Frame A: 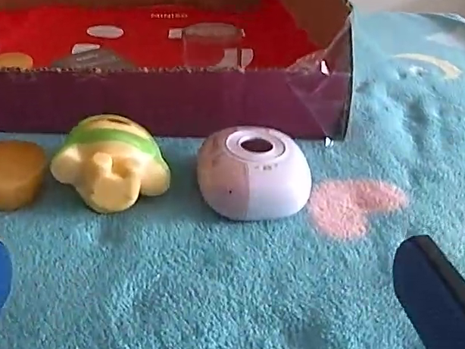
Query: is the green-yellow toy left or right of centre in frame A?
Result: Left.
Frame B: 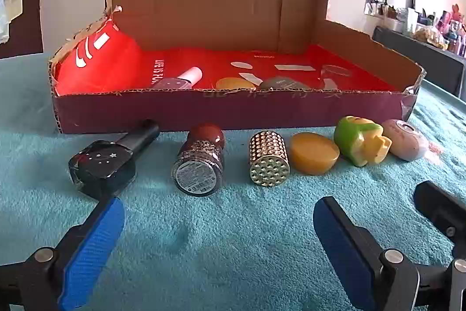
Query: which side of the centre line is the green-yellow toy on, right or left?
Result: Right.
